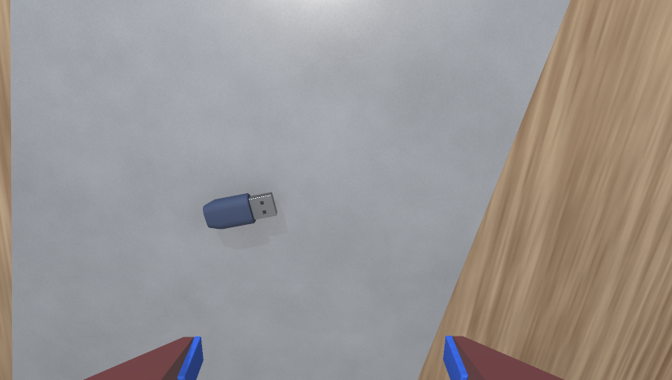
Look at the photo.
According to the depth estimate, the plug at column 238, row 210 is 9.0 inches from the camera.
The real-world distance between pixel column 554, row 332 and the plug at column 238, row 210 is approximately 8.1 inches.
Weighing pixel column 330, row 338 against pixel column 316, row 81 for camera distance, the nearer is pixel column 316, row 81.
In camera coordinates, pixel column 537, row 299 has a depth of 10.5 inches.
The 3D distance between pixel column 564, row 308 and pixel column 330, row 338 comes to 5.6 inches.
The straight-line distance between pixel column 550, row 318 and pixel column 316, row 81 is 7.9 inches.
